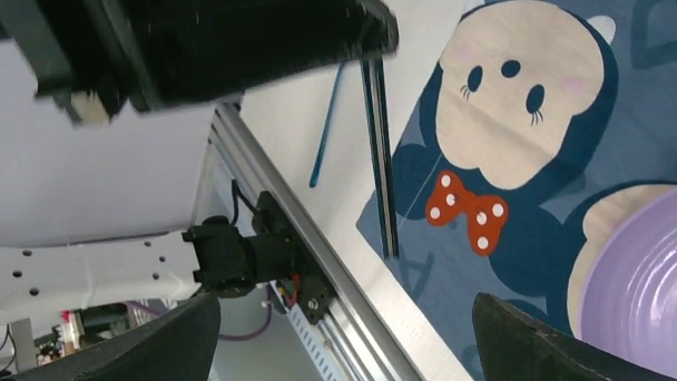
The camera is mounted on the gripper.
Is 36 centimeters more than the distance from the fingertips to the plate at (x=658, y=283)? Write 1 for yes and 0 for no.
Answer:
1
